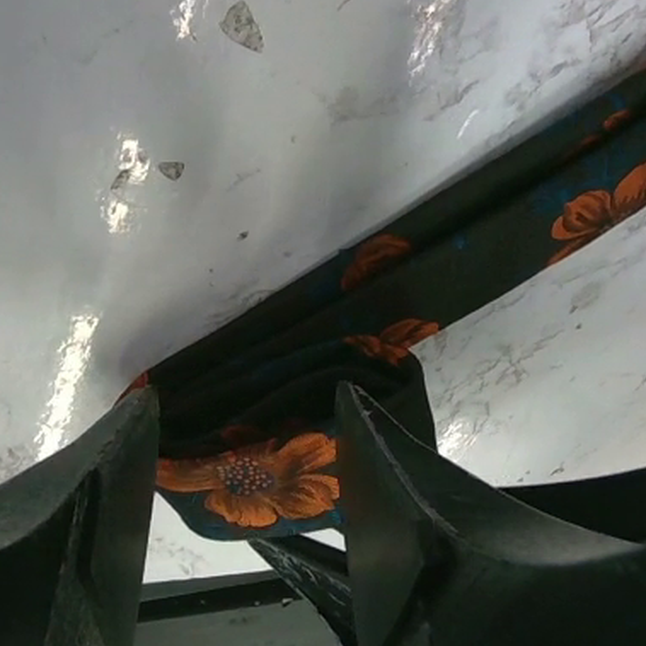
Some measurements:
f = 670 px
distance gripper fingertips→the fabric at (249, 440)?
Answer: 1.1 inches.
